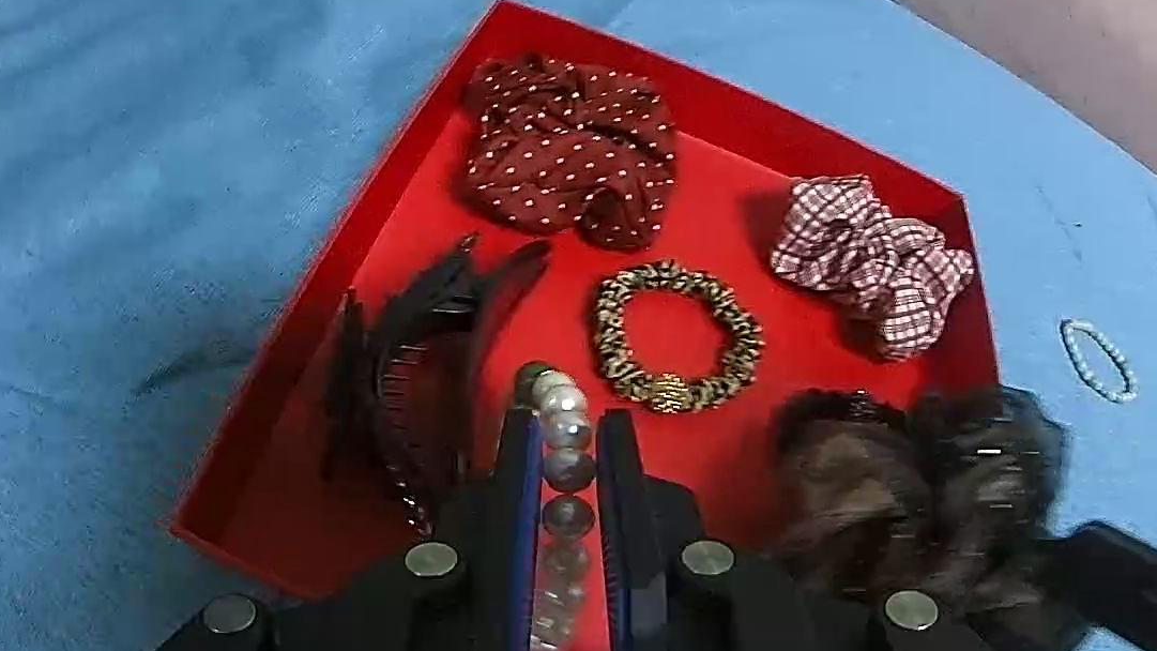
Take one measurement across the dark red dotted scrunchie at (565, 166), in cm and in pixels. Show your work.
Real size ≈ 7.8 cm
Edge pixels: (469, 130), (676, 171)
Size in pixels = √((676 − 469)² + (171 − 130)²) = 211 px
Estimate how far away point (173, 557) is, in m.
0.141
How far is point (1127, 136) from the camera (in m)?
0.498
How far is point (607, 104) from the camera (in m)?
0.245
